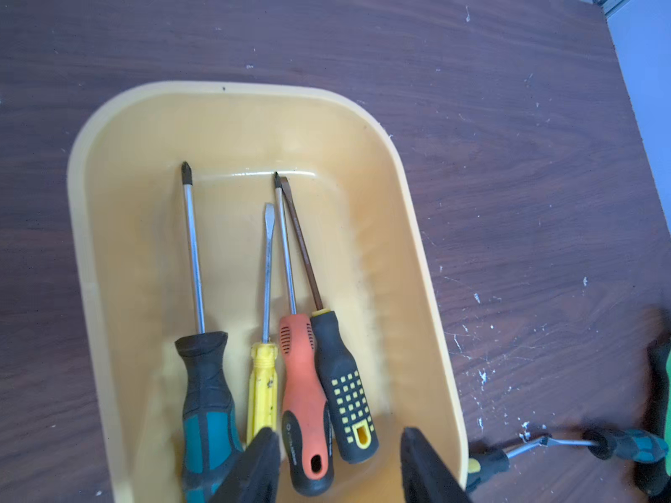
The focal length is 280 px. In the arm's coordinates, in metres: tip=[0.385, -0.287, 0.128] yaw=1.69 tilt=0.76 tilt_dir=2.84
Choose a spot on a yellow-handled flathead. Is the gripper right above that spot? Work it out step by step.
Yellow-handled flathead: pixel (261, 418)
Going straight down, the gripper lands at: (284, 387)
Error right in the image ≈ -0.012 m
Error up in the image ≈ -0.016 m
Image right, in the arm's axes = (cos(yaw), sin(yaw)) = (cos(1.69), sin(1.69)) = (-0.119, 0.993)
Image up, in the arm's axes = (-sin(yaw), cos(yaw)) = (-0.993, -0.119)
Move = error right · image right + error up · image up = -0.012 · (-0.119, 0.993) + (-0.016) · (-0.993, -0.119) = (0.017, -0.010) m
New position = tip + move = (0.385, -0.287) + (0.017, -0.010) = (0.402, -0.297) m
Length of the move = √(0.017² + (-0.010)²) = 0.01972 m
Lined up (within 0.02 m)? 0.01972 < 0.02, so yes
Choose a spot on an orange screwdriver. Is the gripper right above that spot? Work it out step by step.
Orange screwdriver: pixel (306, 418)
Going straight down, the gripper lands at: (284, 387)
Error right in the image ≈ 0.012 m
Error up in the image ≈ -0.015 m
Image right, in the arm's axes = (cos(yaw), sin(yaw)) = (cos(1.69), sin(1.69)) = (-0.119, 0.993)
Image up, in the arm's axes = (-sin(yaw), cos(yaw)) = (-0.993, -0.119)
Move = error right · image right + error up · image up = 0.012 · (-0.119, 0.993) + (-0.015) · (-0.993, -0.119) = (0.013, 0.014) m
New position = tip + move = (0.385, -0.287) + (0.013, 0.014) = (0.398, -0.273) m
Length of the move = √(0.013² + 0.014²) = 0.019 m
Lined up (within 0.02 m)? 0.019 < 0.02, so yes
